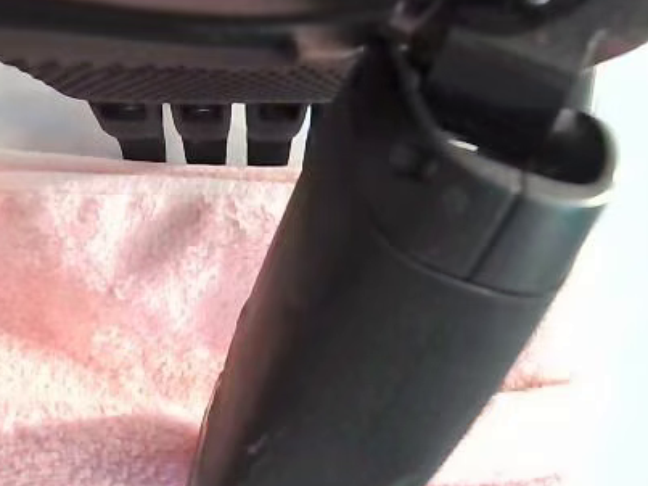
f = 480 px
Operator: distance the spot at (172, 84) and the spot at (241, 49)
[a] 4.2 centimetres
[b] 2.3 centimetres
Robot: [b] 2.3 centimetres
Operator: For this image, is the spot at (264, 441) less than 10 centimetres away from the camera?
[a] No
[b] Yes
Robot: [b] Yes
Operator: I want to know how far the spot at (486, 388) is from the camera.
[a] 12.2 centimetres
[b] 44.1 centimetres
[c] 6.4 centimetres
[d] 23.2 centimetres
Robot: [c] 6.4 centimetres
